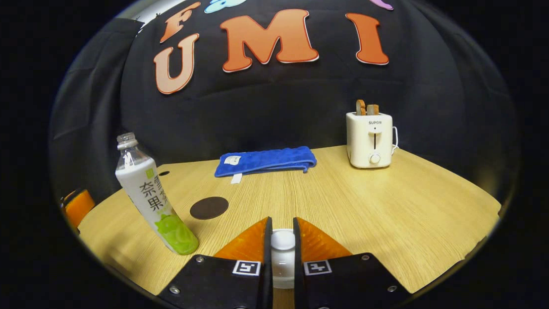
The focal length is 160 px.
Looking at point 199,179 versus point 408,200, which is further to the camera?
point 199,179

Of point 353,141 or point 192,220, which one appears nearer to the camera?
point 192,220

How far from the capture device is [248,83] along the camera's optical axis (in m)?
0.557

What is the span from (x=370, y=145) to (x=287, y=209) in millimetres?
294

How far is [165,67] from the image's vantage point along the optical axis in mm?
500

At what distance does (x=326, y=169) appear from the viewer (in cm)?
47.1

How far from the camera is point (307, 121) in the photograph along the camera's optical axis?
613 mm

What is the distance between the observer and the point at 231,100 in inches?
23.28

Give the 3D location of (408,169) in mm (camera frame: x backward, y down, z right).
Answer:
(-339, 54, 387)

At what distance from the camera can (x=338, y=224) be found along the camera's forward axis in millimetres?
229

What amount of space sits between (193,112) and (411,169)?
2.758 feet

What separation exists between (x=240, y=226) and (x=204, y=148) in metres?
0.536

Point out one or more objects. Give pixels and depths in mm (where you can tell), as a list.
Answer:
- coaster (208,208): 327 mm
- bottle (152,197): 123 mm
- white toaster (370,139): 377 mm
- folded blue cloth (265,160): 552 mm
- teacup lid (283,240)

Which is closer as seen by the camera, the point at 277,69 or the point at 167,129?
the point at 277,69

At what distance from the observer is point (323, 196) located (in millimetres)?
328

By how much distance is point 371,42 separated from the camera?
407 mm

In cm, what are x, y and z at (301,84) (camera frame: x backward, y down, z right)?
(-54.8, -30.2, 10.2)

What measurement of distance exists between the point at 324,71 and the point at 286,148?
0.393 meters
